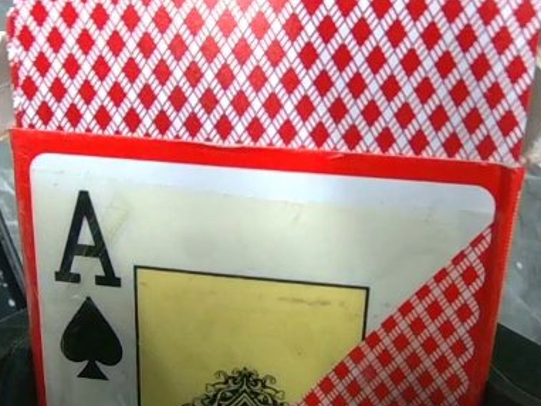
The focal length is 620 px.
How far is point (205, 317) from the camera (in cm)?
8.2
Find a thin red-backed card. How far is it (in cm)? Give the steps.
Position in the image: (271, 85)
Opposite edges: (22, 232), (506, 250)
Size in pixels = √((506 - 22)² + (250 - 232)²) = 484 px
Real size ≈ 6.3 cm
Depth = focal length · real size / size in pixels = 620 · 6.3 / 484 = 8.1 cm
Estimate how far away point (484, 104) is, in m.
0.07
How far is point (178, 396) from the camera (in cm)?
8.6
